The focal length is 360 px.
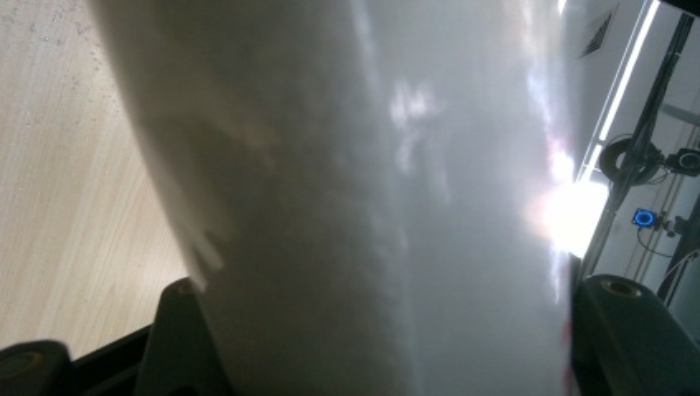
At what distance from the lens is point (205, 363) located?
6.1 cm

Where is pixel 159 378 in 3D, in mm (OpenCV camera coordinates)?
(-31, 29, 58)

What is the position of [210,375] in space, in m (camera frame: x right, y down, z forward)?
(-0.023, 0.029, 0.059)

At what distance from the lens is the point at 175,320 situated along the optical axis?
6.9 centimetres

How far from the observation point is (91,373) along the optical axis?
68 millimetres

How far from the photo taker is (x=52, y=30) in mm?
158

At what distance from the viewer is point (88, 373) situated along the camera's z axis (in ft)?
0.221

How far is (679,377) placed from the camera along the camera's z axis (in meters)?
0.055

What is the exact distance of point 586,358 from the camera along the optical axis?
6.6 cm

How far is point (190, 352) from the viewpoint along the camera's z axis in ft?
0.206

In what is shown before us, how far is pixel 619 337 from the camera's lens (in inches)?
2.44
